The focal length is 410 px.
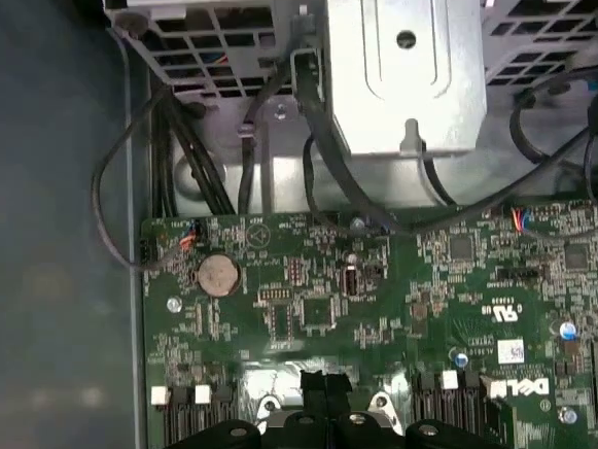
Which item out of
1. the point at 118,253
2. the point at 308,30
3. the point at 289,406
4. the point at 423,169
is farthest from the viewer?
the point at 423,169

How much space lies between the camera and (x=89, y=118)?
6.77 inches

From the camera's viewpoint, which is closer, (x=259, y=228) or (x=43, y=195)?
(x=43, y=195)

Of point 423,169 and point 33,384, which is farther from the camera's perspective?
point 423,169

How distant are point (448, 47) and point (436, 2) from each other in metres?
0.02

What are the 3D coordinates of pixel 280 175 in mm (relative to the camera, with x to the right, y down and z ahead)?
(-10, -27, 227)

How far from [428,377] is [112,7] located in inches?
7.74

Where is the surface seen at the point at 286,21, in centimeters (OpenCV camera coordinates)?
(-0.4, -7.4, 14.9)

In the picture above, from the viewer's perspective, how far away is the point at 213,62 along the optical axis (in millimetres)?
180

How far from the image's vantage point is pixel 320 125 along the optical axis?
0.453 ft

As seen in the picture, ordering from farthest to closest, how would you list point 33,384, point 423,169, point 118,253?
point 423,169, point 118,253, point 33,384

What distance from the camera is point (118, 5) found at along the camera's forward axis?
0.14 metres

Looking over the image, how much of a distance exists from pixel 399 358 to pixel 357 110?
0.438ft

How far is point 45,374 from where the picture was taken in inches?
5.33

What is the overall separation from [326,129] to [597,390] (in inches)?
7.63

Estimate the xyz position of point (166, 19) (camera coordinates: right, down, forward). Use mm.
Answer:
(-46, -71, 142)

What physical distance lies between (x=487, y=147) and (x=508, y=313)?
0.09m

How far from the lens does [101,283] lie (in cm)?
17.5

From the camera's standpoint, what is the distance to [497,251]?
0.681 feet

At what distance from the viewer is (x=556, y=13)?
0.493ft

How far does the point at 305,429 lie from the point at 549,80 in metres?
0.20

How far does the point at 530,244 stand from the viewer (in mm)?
207

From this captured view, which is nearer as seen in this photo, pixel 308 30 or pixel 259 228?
pixel 308 30
